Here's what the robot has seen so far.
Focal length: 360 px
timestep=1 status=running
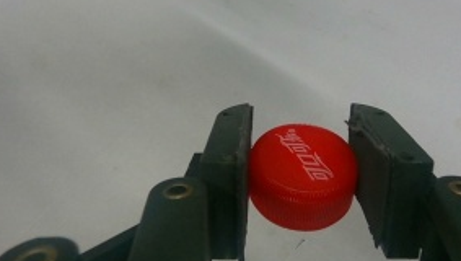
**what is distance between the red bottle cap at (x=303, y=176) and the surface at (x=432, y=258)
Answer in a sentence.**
A straight line from the red bottle cap at (x=303, y=176) to the surface at (x=432, y=258) would be 3.2 centimeters long.

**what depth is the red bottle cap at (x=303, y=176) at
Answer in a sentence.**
The estimated depth of the red bottle cap at (x=303, y=176) from the camera is 8.5 centimeters.

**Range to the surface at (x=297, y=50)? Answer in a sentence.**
From where the picture was taken, the surface at (x=297, y=50) is about 22.7 centimeters away.

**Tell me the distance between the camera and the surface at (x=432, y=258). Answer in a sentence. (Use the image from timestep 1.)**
Measured from the camera, the surface at (x=432, y=258) is 6.7 centimeters away.

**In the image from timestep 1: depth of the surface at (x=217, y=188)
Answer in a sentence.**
Along the camera's viewing axis, the surface at (x=217, y=188) is 7.6 centimeters out.

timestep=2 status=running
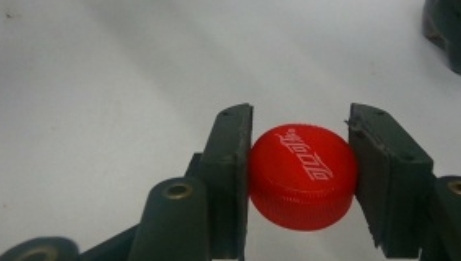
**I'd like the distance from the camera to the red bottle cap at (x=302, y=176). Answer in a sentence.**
Looking through the camera, the red bottle cap at (x=302, y=176) is about 8.5 centimeters away.

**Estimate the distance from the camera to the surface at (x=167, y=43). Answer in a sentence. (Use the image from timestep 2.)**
The surface at (x=167, y=43) is at a depth of 20.7 centimeters.

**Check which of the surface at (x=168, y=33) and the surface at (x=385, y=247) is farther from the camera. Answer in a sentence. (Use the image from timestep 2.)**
Given the surface at (x=168, y=33) and the surface at (x=385, y=247), the farther one from the lens is the surface at (x=168, y=33).

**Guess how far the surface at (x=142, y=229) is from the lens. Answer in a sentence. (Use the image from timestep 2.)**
The camera's distance to the surface at (x=142, y=229) comes out to 6.3 centimeters.

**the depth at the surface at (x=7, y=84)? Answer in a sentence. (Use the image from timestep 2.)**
The surface at (x=7, y=84) has a depth from the camera of 21.3 centimeters.

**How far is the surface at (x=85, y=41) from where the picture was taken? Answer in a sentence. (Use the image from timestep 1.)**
The surface at (x=85, y=41) is at a depth of 26.2 centimeters.

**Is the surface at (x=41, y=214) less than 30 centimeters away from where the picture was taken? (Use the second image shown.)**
Yes

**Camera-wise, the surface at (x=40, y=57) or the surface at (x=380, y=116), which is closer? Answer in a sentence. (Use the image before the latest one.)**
Depth-wise, of the surface at (x=40, y=57) and the surface at (x=380, y=116), the nearer is the surface at (x=380, y=116).

